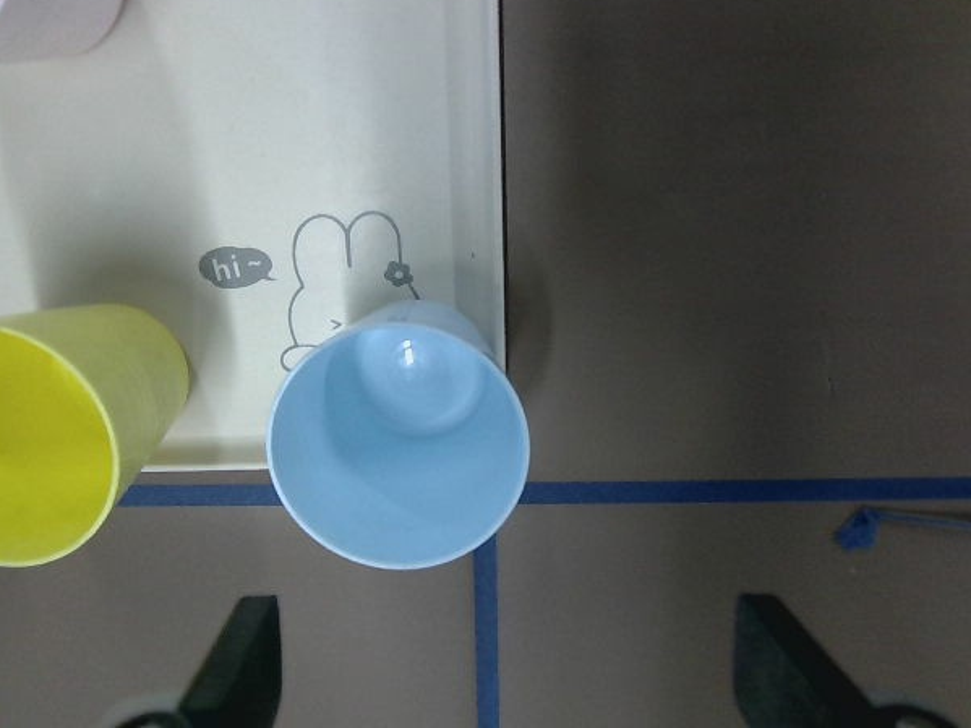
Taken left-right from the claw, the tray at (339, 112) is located 5.6 centimetres left.
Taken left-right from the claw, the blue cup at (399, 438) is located 3.6 centimetres left.
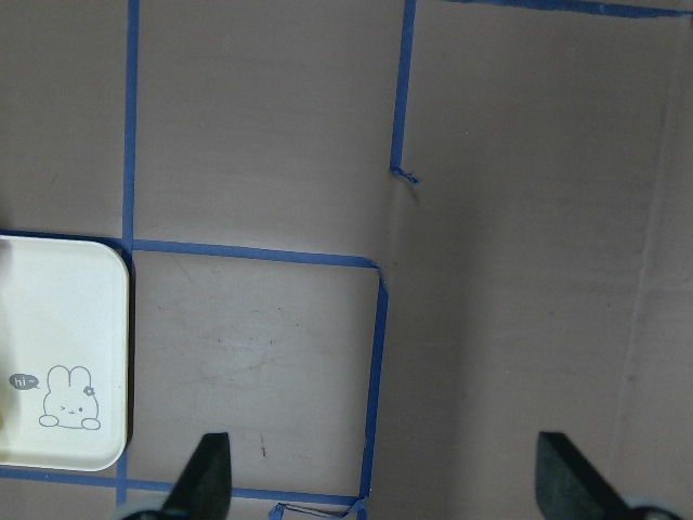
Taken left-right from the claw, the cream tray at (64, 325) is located 28.3 centimetres left.
